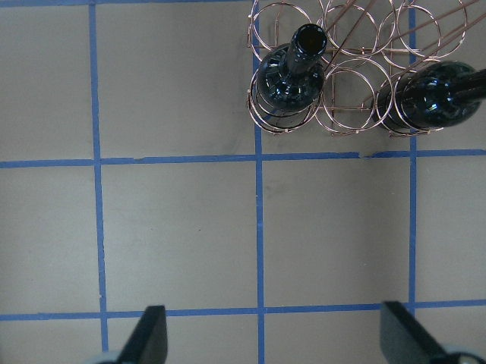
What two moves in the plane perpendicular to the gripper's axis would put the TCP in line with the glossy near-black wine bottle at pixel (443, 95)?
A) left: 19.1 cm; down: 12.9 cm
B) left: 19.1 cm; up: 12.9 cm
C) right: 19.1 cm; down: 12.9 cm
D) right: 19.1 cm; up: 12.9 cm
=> D
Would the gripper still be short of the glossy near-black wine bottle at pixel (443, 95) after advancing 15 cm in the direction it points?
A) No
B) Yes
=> B
